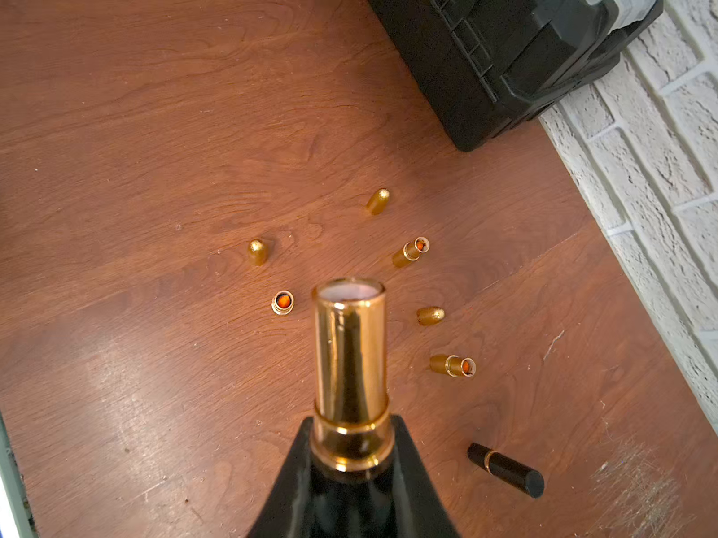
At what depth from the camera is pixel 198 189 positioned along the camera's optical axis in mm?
314

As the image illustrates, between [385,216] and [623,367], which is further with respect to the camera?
[623,367]

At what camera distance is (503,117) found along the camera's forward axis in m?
0.345

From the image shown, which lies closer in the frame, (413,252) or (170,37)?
(413,252)

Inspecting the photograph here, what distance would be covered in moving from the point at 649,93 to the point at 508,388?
0.395 metres

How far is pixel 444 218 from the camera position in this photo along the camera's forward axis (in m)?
0.390

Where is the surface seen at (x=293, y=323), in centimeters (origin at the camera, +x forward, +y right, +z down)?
(31.1, -6.8, 5.2)

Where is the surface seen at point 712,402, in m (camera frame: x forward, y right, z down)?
(0.456, 0.525, 0.184)

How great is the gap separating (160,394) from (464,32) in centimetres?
45.4

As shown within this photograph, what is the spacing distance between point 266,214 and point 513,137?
37.8cm

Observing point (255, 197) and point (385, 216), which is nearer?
point (255, 197)

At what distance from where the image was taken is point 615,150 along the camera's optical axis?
17.26 inches

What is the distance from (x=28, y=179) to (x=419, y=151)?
411 mm

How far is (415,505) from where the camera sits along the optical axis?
6.3cm

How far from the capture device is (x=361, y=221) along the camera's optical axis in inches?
14.04

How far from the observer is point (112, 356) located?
0.871 feet

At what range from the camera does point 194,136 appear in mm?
325
